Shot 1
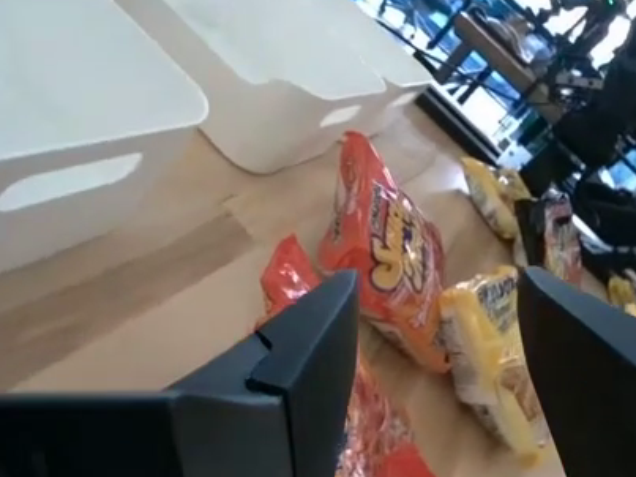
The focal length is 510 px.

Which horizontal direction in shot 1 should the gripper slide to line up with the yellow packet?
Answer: Right
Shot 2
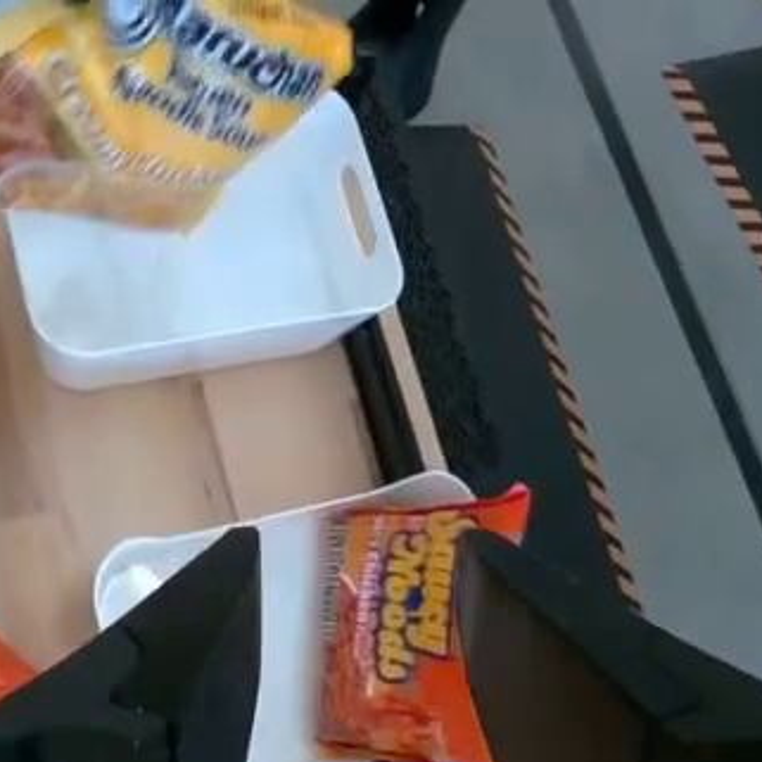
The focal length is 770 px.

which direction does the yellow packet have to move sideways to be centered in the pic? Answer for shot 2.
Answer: Right
